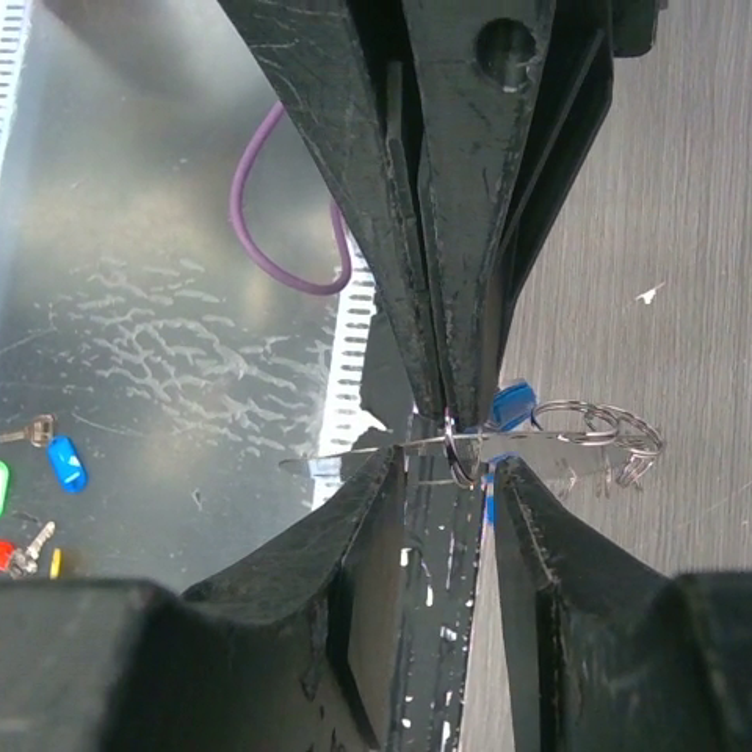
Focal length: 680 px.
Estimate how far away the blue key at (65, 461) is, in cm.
56.5
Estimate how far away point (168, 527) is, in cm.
52.3
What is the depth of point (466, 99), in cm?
9.2
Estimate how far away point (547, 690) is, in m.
0.07
